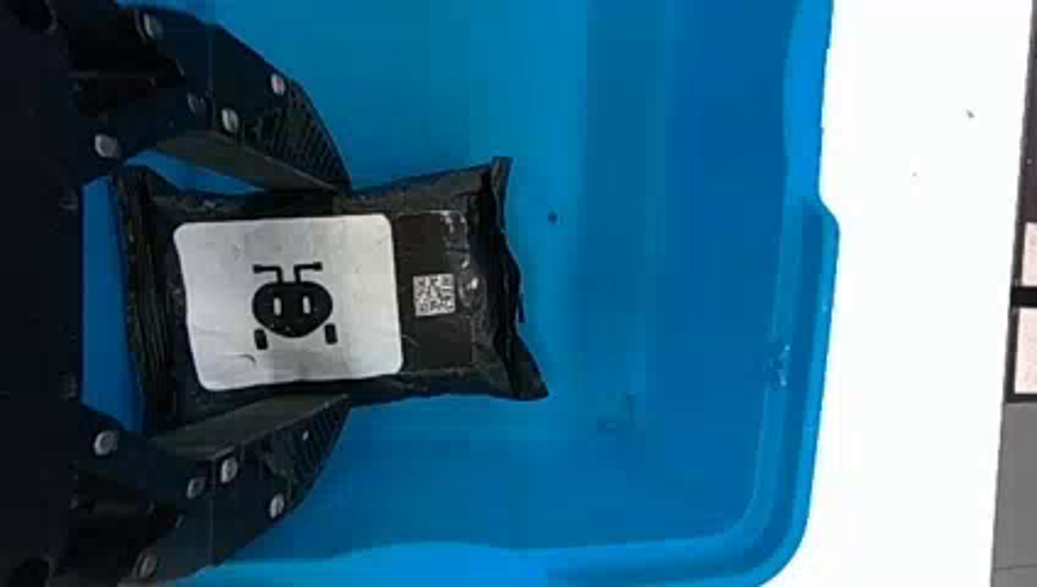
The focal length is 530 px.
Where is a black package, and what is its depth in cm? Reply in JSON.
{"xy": [304, 292], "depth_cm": 16.7}
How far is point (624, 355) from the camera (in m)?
0.22
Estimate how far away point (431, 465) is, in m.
0.19
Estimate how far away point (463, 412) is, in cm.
21.1
